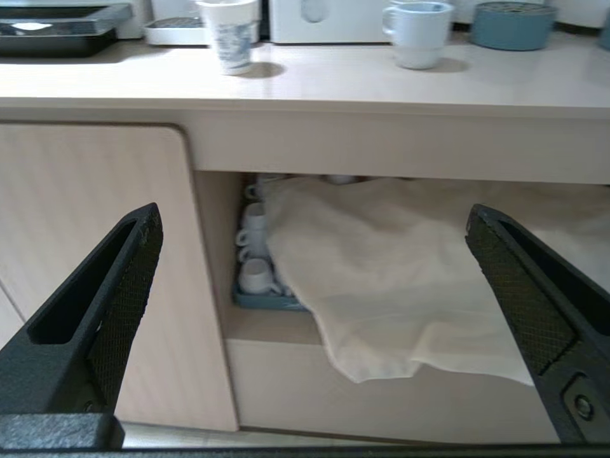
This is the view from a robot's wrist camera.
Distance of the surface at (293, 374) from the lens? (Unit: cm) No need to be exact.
Estimated at 87 centimetres.

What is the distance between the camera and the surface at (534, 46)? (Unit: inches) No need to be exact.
Maybe 26 inches.

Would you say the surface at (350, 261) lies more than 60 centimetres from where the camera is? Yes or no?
yes

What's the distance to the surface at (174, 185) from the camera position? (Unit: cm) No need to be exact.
About 57 centimetres from the camera.

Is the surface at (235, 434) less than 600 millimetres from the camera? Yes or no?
no

